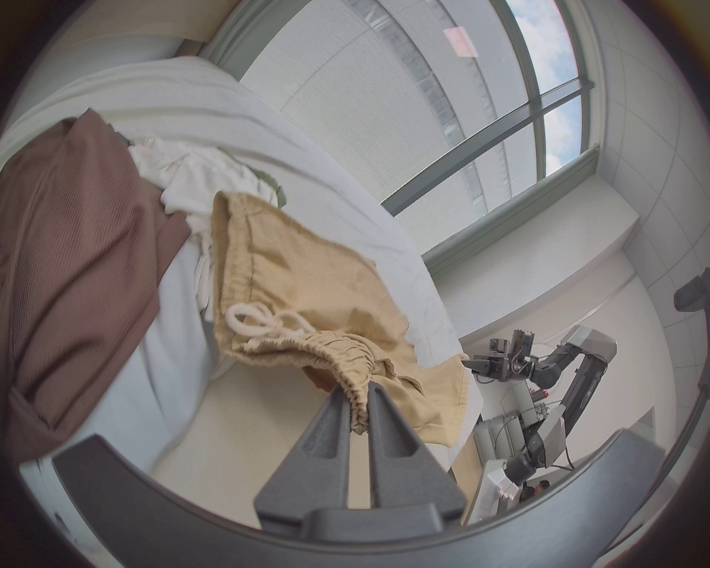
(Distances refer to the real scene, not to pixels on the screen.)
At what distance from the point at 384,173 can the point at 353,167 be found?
0.246m

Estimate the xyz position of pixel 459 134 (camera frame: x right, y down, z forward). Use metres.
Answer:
(0.765, -1.106, 1.067)

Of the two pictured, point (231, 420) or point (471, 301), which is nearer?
point (231, 420)

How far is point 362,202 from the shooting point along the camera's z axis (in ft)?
2.941

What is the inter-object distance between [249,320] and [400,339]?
0.361 metres

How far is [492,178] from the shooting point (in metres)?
1.293

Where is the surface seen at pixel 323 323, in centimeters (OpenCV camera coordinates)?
(-4.2, 5.0, 24.3)

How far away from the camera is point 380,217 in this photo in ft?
3.373

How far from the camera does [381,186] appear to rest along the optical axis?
1365 millimetres

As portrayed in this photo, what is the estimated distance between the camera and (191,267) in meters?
0.151

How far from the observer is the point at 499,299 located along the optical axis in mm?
1667

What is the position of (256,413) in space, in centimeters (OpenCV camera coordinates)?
(-10.2, 13.3, 16.0)

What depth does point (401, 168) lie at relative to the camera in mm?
1264

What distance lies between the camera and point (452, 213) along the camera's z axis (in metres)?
1.557

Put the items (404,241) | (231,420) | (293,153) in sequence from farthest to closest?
(404,241), (293,153), (231,420)

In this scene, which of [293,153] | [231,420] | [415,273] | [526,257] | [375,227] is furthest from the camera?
[526,257]

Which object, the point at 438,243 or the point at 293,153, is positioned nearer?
the point at 293,153

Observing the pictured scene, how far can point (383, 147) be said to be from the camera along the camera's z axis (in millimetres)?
1108

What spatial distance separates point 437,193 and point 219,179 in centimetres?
156.2

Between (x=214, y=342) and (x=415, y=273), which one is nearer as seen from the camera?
(x=214, y=342)

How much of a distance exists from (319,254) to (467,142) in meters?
1.549

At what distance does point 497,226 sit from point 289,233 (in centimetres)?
207.1

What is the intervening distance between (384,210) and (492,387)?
2.506 metres
